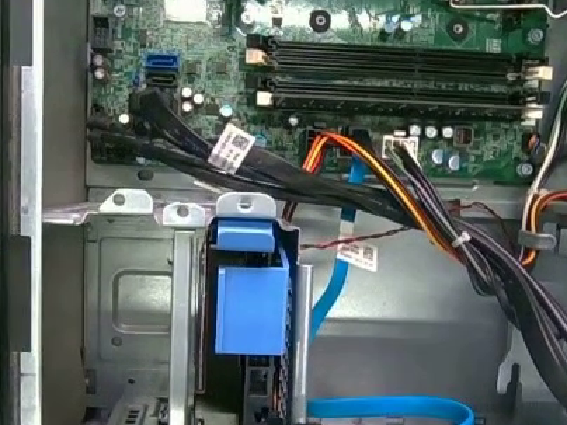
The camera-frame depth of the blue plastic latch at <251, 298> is 164 mm.
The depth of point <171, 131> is 240 mm.
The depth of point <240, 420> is 170 mm.
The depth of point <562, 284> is 272 mm.
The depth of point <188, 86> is 295 mm.
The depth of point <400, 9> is 308 mm.
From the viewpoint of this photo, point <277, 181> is 242 mm away.
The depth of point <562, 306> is 265 mm.
